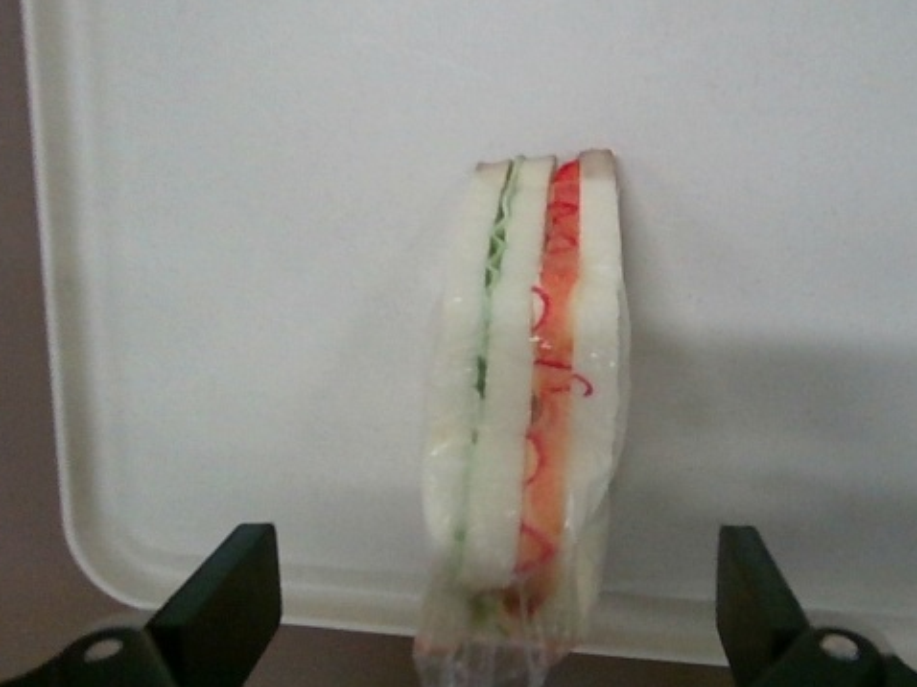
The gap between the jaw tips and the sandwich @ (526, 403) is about 3.8 cm.
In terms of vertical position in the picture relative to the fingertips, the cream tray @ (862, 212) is further up.
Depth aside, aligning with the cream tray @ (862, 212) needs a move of 11.1 cm to the right and 6.6 cm up.
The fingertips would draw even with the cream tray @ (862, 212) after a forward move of 8.9 cm.
